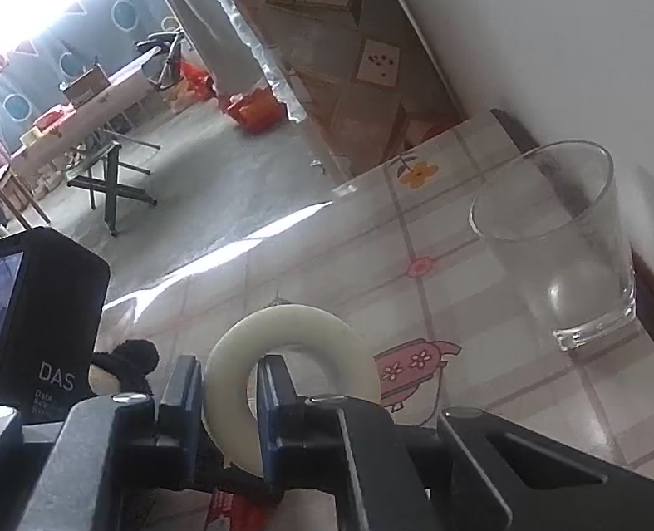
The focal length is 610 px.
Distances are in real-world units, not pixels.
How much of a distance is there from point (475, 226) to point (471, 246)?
127 mm

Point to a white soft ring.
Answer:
(318, 327)

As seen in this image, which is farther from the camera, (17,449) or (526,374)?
(526,374)

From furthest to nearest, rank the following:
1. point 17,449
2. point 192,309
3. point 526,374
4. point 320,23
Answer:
point 320,23, point 192,309, point 526,374, point 17,449

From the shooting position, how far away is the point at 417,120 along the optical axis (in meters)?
0.814

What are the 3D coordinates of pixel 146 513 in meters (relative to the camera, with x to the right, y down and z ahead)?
(-0.106, 0.155, 0.351)

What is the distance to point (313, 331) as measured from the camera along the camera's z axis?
4.89 inches

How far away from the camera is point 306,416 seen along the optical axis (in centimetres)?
9.8

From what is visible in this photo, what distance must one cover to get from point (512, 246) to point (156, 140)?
3.180 m

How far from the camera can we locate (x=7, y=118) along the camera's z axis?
3.771 metres

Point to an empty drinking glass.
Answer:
[559, 253]

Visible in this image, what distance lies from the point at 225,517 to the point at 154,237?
1.861m

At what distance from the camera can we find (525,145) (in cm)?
46.9

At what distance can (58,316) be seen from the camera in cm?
18.8

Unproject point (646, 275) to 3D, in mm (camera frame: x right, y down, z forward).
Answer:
(174, 8, 307)

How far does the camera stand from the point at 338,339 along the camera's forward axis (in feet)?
0.408

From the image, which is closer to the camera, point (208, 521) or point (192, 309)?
point (208, 521)

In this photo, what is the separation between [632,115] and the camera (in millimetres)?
229

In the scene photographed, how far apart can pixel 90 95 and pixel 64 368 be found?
2651 mm
